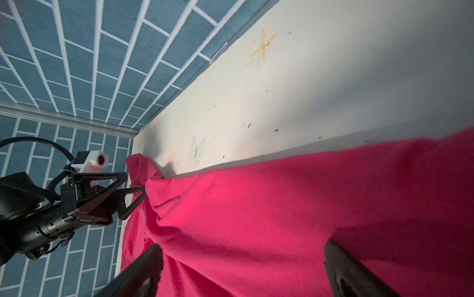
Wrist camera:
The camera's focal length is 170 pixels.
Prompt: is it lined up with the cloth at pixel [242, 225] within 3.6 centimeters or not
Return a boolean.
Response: True

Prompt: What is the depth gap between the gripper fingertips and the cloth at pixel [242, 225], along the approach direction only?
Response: Roughly 4 centimeters.

